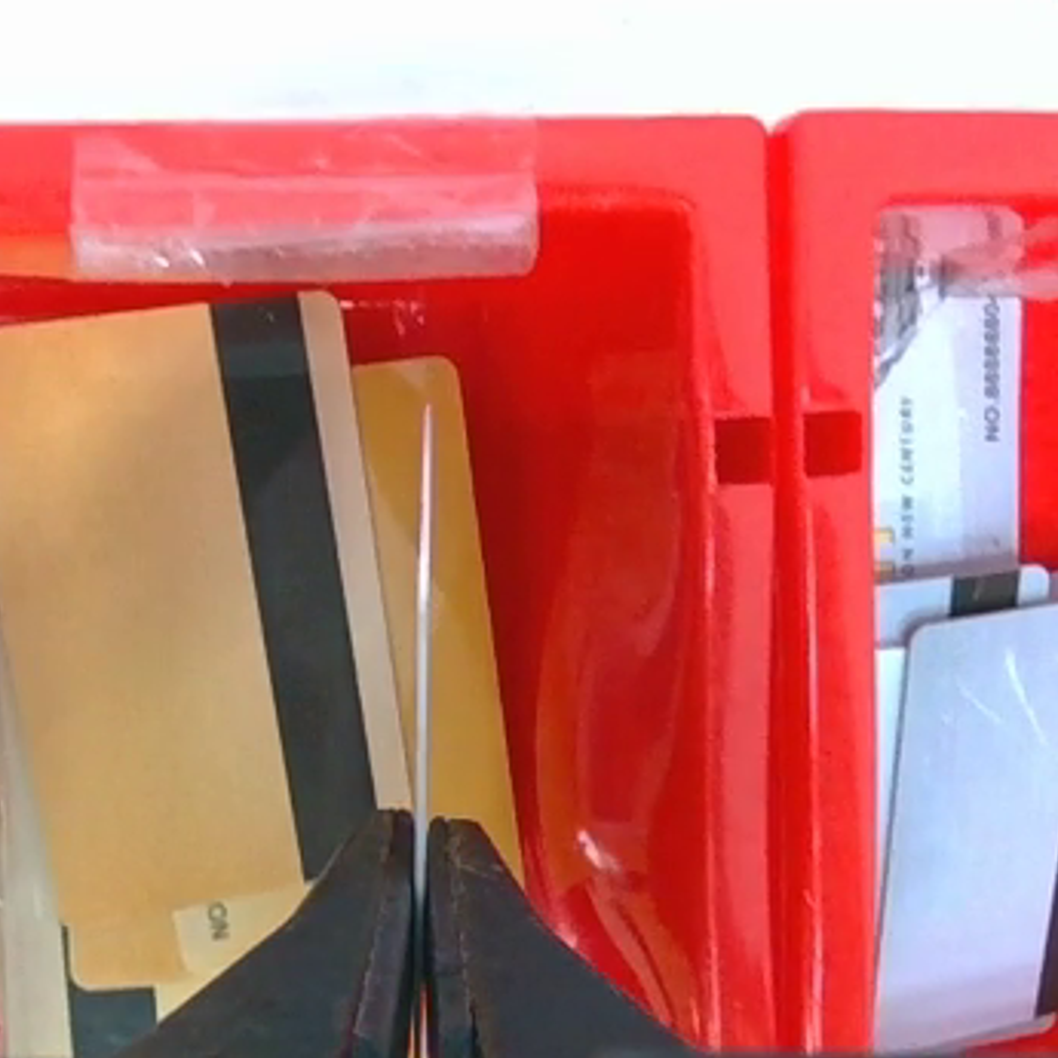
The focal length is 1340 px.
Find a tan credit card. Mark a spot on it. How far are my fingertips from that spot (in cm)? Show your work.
Where the fingertips would meet: pixel (413, 839), depth: about 14.9 cm
Tan credit card: pixel (157, 418), depth: about 18.5 cm
Forward = object depth - fingertip depth = 18.5 - 14.9 = 3.6 cm
Right of the fingertips: about -3.6 cm
Down from the fingertips: about -5.4 cm
Distance = sqrt(forward^2 + right^2 + down^2) = sqrt(3.6^2 + (-3.6)^2 + (-5.4)^2) = 7.4 cm
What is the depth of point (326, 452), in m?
0.191
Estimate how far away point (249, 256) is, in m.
0.123
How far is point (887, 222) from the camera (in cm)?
14.7
